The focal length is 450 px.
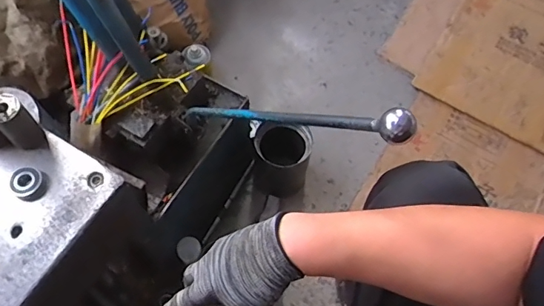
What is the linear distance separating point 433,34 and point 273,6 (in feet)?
1.471

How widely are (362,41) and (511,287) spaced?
36.98 inches

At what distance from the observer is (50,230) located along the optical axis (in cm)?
53.6

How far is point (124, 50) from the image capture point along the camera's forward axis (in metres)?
0.610

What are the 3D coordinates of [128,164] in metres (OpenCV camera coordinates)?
(-0.232, 0.018, 0.738)

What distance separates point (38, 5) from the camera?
692 mm

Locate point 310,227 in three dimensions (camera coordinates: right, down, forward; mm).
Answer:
(38, 74, 444)

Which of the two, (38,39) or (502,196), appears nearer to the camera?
(38,39)

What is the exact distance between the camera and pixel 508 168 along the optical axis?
1054 millimetres

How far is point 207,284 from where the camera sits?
0.458m

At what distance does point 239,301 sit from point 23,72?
52.3 centimetres

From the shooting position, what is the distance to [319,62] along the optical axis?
1218 millimetres

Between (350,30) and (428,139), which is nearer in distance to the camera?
(428,139)

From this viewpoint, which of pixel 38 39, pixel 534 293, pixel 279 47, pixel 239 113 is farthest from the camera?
pixel 279 47

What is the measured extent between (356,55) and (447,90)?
255mm

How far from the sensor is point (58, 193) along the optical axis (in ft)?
1.823

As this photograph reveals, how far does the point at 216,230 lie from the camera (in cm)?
99.1

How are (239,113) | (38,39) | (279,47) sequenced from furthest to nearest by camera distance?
1. (279,47)
2. (38,39)
3. (239,113)

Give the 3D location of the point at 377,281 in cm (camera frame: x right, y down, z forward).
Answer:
(10.3, 12.4, 43.5)

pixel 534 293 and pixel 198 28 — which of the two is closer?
pixel 534 293

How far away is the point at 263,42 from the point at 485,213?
937 mm

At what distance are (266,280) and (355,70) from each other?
86.9 cm

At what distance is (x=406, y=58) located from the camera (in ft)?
3.924
